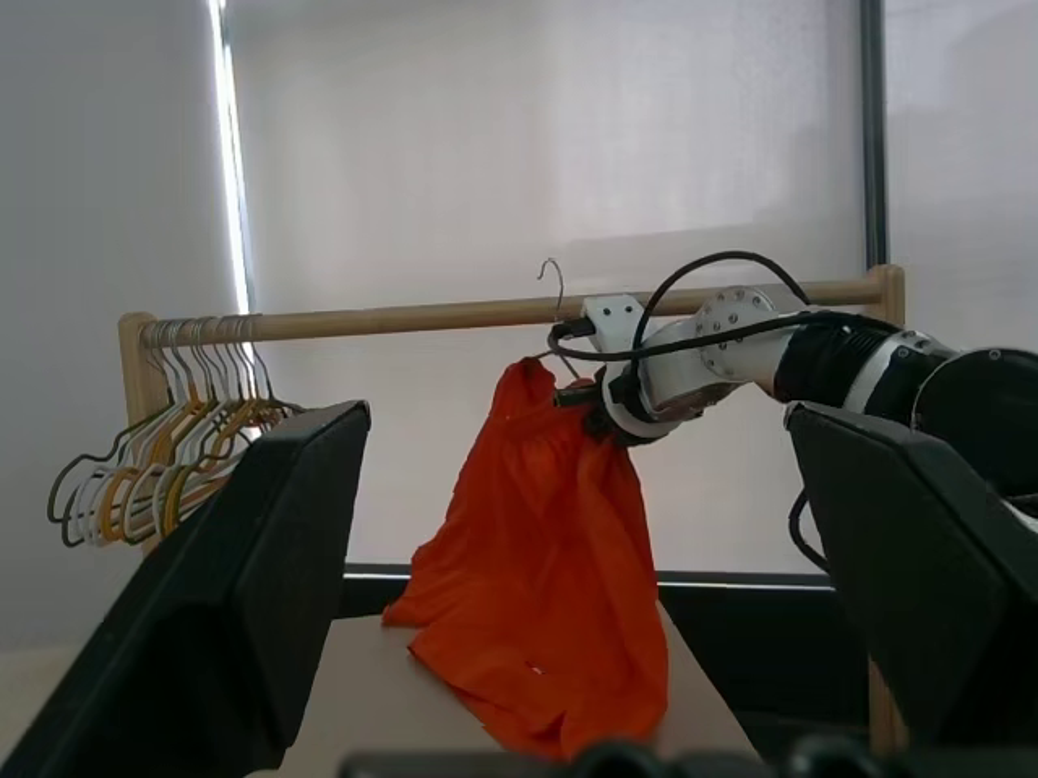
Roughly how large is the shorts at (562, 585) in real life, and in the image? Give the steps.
Actual size ≈ 23.7 cm
Opposite edges: (489, 732), (628, 456)
Size in pixels = sqrt((628 - 489)^2 + (732 - 456)^2) = 309 px
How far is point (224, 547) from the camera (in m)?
0.064
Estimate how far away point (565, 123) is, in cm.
107.1
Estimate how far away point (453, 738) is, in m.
0.460
